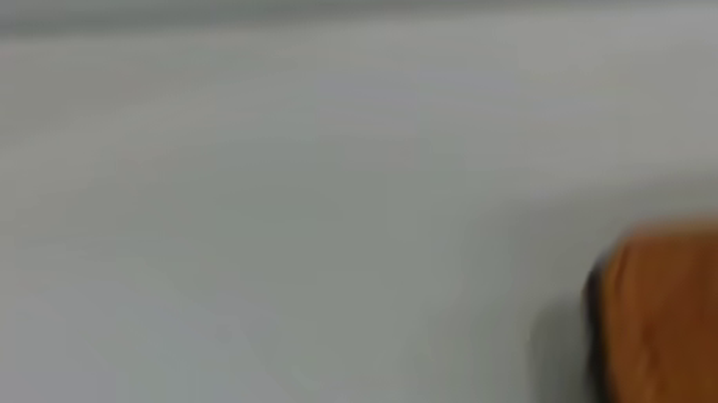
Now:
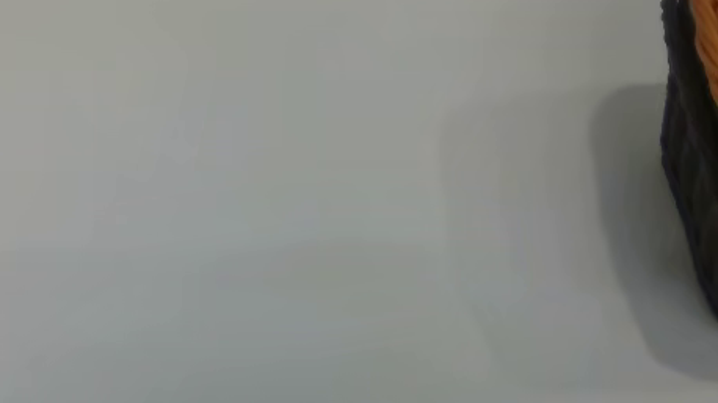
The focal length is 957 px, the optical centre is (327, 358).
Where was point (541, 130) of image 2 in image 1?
[484, 339]
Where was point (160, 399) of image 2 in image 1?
out of view
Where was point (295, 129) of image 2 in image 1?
[271, 344]
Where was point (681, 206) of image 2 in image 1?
out of view
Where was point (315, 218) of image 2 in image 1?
out of view
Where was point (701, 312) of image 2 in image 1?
out of view
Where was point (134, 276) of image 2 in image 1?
out of view
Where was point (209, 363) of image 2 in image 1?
out of view
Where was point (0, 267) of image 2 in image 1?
out of view
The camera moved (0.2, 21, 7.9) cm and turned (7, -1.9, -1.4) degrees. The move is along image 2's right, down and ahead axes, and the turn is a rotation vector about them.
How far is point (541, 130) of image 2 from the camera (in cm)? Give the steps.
Match in image 1: (484, 339)
Lens distortion: small
With the camera's turn undone = (484, 339) rotated by (-7, 1.9, 1.4) degrees = (517, 461)
Shift in y = 461 - 130 = 331 px
Pixels from centre = 461 - 358 = 103 px
Depth = (focal length * move down - pixels from centre * move ahead) / shift = (957 * 21 - 103 * 7.9) / 331 = (20097 - 813.7) / 331 = 19283.3 / 331 = 58.3 cm
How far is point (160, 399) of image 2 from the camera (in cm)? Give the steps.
Match in image 1: out of view, so can't triangulate
Depth ~ 50.3 cm
